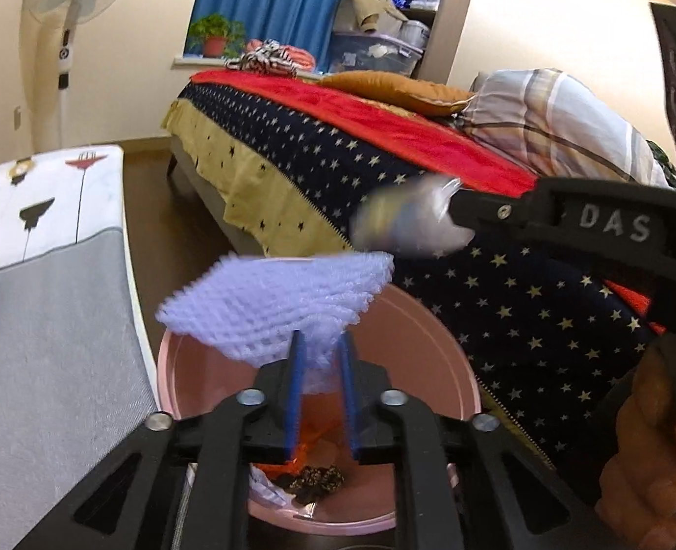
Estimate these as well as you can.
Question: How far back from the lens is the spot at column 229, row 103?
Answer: Around 54 cm.

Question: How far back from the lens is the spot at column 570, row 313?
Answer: Around 19 cm.

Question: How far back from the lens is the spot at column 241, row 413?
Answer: Around 7 cm.

